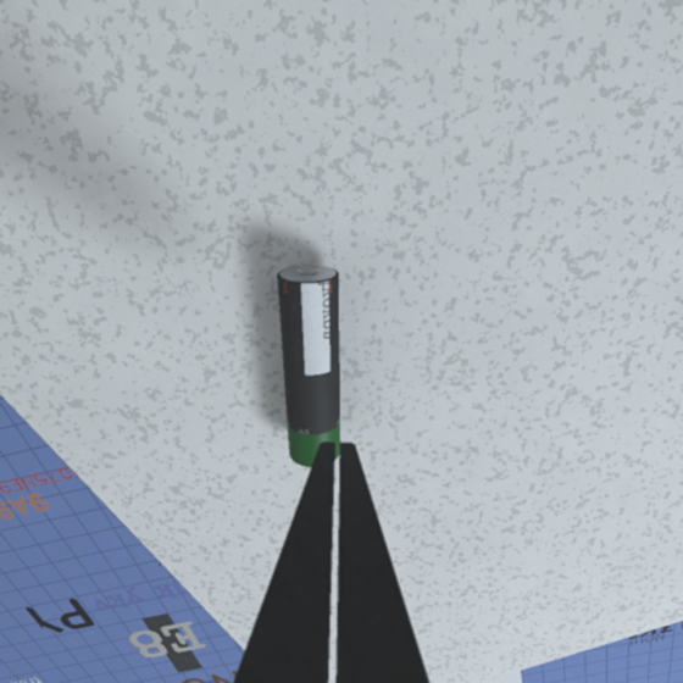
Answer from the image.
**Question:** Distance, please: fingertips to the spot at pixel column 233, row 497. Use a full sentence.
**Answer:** The gap from the gripper tips to the spot at pixel column 233, row 497 is around 9 cm.

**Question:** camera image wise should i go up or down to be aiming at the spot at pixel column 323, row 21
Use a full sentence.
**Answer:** In the camera picture, the jaws need to travel toward the spot at pixel column 323, row 21 by going up.

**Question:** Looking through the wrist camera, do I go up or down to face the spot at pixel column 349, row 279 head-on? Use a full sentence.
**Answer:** As shown by the wrist cam, the gripper reaches the spot at pixel column 349, row 279 in aim by moving up.

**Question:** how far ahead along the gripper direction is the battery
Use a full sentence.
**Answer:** Along the tool axis, the battery sits beyond the tool tip by 4 cm.

